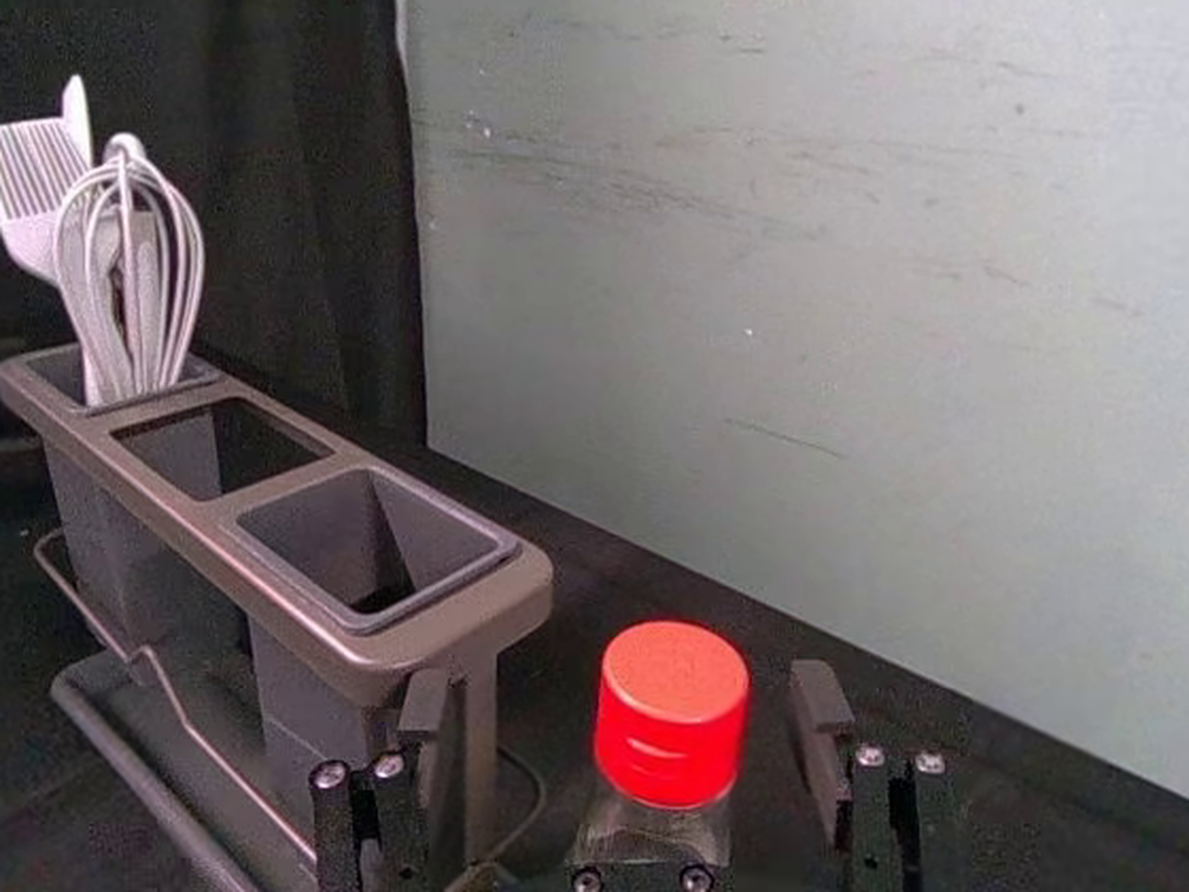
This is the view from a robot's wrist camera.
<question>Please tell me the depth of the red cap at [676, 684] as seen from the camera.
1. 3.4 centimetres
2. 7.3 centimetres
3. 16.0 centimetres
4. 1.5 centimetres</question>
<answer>3</answer>
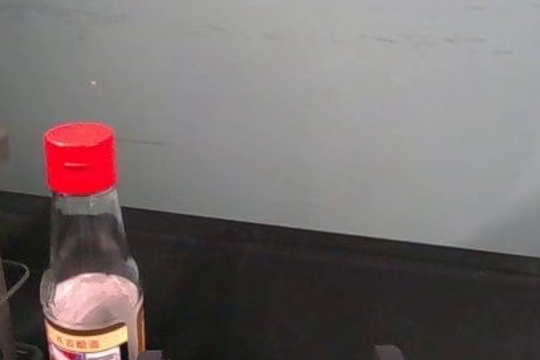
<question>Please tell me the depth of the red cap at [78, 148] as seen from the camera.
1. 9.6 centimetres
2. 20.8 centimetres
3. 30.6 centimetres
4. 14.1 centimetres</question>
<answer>2</answer>
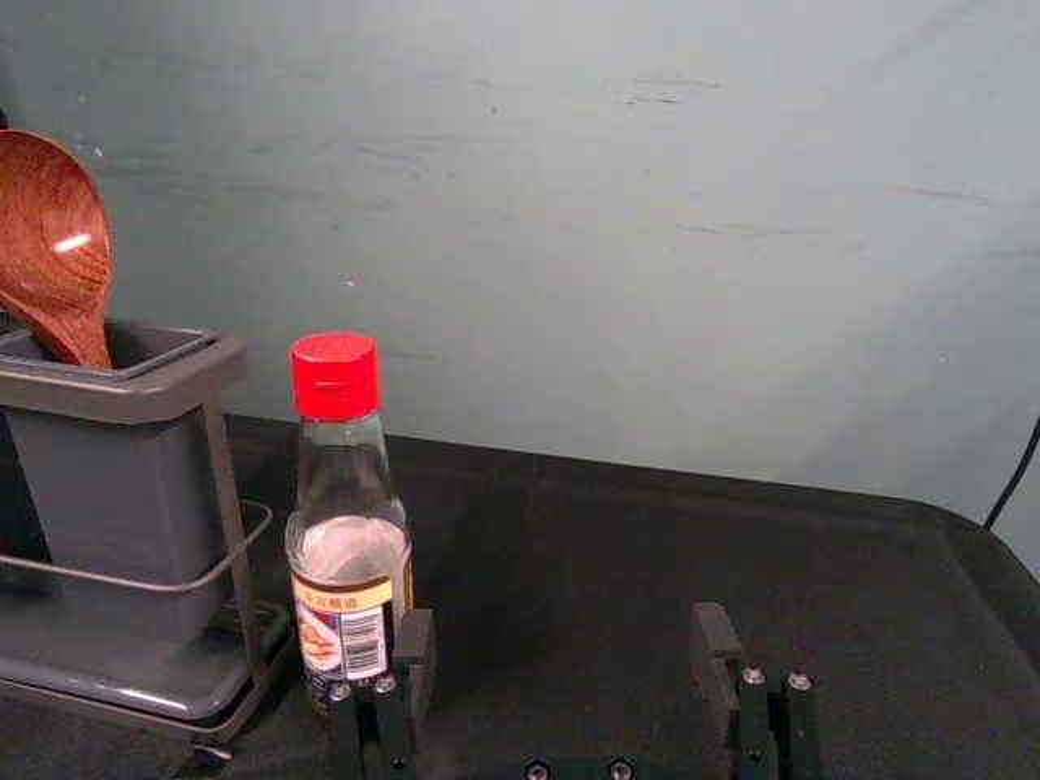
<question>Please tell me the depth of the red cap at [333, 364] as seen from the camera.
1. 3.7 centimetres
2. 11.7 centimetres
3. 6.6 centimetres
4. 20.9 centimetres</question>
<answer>4</answer>
